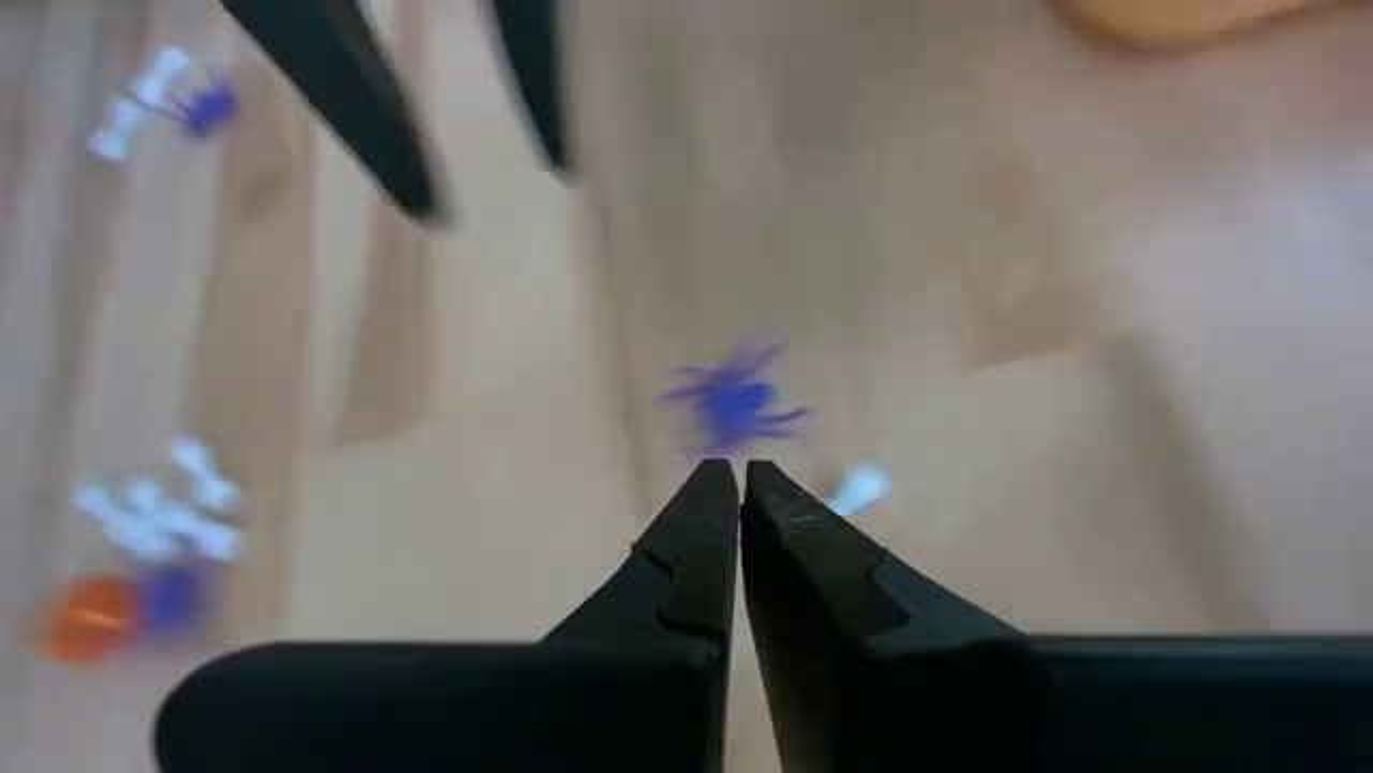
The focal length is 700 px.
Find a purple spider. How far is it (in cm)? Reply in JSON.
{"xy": [726, 394], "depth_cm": 17.2}
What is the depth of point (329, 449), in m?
0.195
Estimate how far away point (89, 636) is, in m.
0.188
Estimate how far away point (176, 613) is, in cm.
18.8
